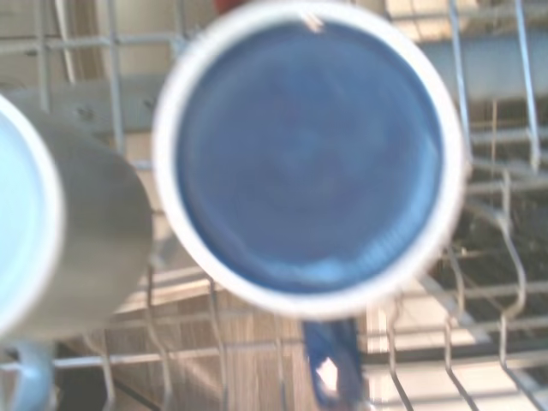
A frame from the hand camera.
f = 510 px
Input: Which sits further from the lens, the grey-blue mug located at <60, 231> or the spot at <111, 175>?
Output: the spot at <111, 175>
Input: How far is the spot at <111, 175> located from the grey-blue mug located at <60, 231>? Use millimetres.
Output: 51 mm
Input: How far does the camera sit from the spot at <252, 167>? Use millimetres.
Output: 148 mm
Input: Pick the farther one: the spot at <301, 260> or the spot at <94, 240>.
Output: the spot at <94, 240>
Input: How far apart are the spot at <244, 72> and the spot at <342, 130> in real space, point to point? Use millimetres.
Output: 32 mm
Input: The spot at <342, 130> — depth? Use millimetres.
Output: 144 mm
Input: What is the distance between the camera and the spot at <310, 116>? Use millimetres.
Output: 146 mm
